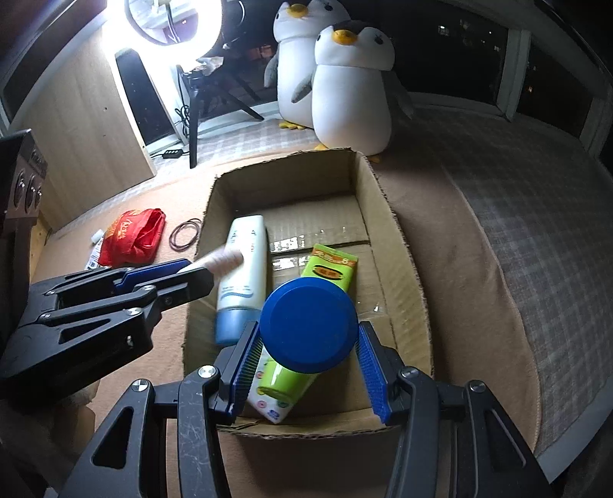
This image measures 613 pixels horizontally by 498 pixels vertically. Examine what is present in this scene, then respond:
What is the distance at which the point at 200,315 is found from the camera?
0.18 metres

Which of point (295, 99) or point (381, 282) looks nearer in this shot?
point (381, 282)

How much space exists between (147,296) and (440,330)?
0.754ft

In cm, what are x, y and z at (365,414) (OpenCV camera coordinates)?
(4.5, 11.5, 15.3)

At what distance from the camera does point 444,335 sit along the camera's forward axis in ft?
0.62

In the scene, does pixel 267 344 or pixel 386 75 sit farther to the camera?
pixel 386 75

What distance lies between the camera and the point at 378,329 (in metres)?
0.20

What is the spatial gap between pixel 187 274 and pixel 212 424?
0.10 metres

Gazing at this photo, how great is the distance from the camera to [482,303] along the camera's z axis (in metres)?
0.20

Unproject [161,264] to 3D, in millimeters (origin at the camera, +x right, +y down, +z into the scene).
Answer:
(-101, -1, 142)

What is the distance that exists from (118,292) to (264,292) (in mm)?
128

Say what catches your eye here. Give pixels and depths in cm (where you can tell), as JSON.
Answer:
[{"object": "small patterned pack", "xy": [267, 402], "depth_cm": 15.3}, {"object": "cardboard box", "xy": [387, 214], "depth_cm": 19.5}, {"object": "blue round lid", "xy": [310, 325], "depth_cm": 11.1}, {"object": "white sunscreen tube", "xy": [243, 268]}, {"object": "green packet", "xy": [329, 271], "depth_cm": 21.3}]

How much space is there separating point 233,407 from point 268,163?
0.809 feet

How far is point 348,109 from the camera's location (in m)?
0.25

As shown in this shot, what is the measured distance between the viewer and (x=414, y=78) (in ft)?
1.33

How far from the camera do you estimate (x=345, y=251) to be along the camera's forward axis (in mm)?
245

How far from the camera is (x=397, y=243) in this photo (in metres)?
0.18
